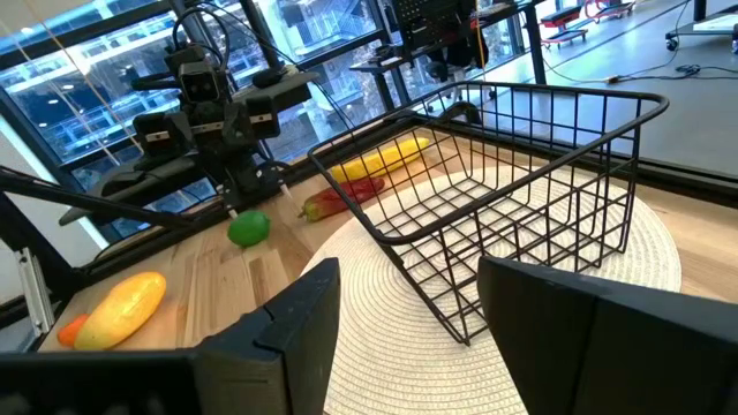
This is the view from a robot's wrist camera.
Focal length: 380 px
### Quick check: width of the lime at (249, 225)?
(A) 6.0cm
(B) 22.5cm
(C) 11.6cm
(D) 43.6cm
A

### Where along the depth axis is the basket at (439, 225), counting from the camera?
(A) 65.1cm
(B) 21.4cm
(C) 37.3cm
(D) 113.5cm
B

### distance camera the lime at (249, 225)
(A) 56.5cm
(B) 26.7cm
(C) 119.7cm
A

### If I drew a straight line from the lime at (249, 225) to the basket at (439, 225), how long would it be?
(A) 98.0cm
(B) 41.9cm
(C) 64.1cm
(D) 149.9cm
B

